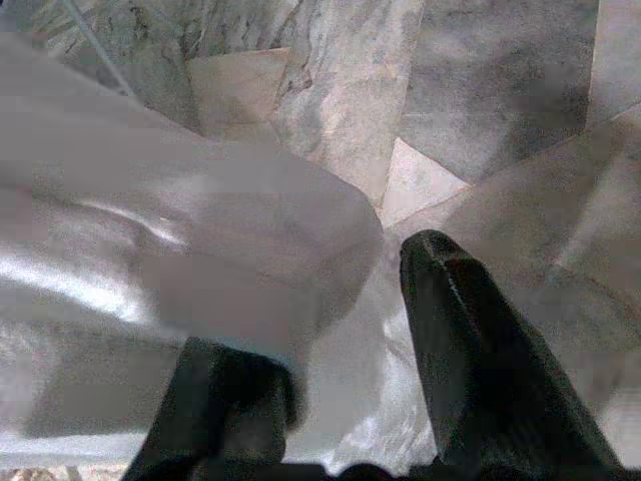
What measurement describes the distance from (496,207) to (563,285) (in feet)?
0.482

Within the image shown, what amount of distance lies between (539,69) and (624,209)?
26.7cm

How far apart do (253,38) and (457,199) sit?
2.102 feet

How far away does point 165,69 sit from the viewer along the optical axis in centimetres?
107.3

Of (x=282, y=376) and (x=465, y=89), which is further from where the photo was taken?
(x=465, y=89)

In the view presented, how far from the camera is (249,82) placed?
928 millimetres

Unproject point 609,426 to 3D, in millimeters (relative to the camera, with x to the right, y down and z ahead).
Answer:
(359, 238, 507)

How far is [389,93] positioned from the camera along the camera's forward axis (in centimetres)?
77.0

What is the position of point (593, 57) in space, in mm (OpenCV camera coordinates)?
(430, -283, 642)

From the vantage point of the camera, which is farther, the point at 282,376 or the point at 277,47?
the point at 277,47

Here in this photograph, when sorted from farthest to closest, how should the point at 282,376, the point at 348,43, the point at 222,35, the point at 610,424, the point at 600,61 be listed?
the point at 222,35 → the point at 348,43 → the point at 600,61 → the point at 610,424 → the point at 282,376

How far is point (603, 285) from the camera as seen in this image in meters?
0.553

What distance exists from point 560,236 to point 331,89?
506mm

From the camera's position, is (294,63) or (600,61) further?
(294,63)

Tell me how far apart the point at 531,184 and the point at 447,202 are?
127 millimetres

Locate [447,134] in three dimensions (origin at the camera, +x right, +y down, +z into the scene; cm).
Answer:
(21.6, -17.5, 70.0)

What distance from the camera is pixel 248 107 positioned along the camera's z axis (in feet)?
2.969

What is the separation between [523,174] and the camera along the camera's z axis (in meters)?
0.635

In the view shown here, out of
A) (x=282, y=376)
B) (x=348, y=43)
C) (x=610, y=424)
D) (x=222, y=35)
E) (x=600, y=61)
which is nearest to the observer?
(x=282, y=376)

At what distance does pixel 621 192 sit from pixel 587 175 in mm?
49

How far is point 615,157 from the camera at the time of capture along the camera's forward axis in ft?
1.943

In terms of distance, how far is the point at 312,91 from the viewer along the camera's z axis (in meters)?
0.846

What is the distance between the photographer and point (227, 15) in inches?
40.75
